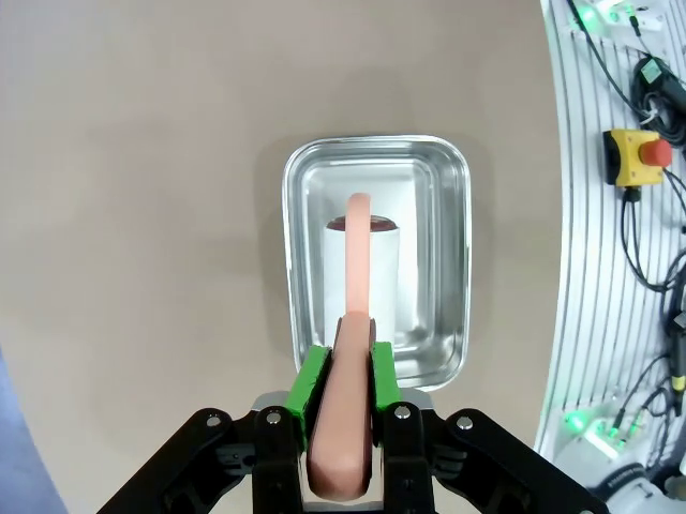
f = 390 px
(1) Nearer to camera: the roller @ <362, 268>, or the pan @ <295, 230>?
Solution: roller
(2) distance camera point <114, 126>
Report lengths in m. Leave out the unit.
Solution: 0.283
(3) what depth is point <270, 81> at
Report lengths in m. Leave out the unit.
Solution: 0.286
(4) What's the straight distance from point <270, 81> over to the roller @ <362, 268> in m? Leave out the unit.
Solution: 0.193
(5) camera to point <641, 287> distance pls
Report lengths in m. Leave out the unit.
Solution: 0.503
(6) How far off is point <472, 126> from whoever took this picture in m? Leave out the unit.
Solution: 0.302
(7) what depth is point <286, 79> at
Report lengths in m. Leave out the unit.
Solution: 0.287
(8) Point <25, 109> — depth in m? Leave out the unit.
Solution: 0.269
